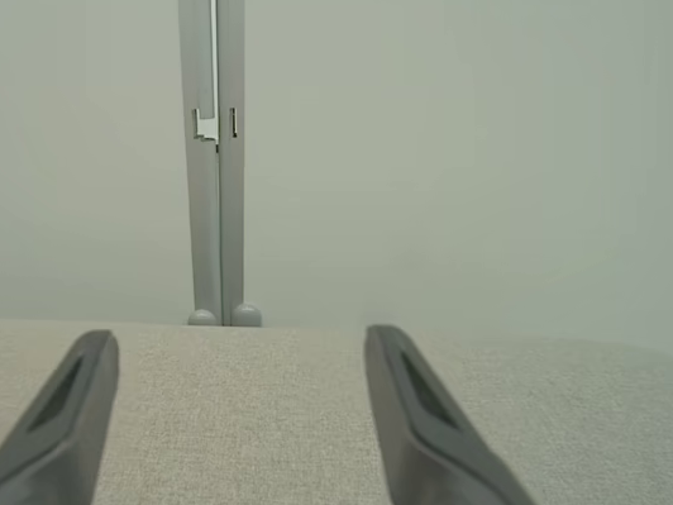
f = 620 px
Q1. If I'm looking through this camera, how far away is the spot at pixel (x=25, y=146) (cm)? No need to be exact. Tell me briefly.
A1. The spot at pixel (x=25, y=146) is at a depth of 71 cm.

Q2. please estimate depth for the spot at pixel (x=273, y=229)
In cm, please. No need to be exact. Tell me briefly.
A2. The depth of the spot at pixel (x=273, y=229) is 77 cm.

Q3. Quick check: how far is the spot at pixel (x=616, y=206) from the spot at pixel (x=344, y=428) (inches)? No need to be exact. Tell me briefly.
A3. From the spot at pixel (x=616, y=206) to the spot at pixel (x=344, y=428) it is 21 in.

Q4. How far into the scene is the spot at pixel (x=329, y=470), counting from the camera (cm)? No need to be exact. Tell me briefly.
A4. Relative to the camera, the spot at pixel (x=329, y=470) sits at a depth of 33 cm.

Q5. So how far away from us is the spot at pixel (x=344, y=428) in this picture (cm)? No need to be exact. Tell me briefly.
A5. The spot at pixel (x=344, y=428) appears at a camera distance of 37 cm.

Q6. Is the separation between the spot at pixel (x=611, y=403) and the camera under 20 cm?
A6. nope

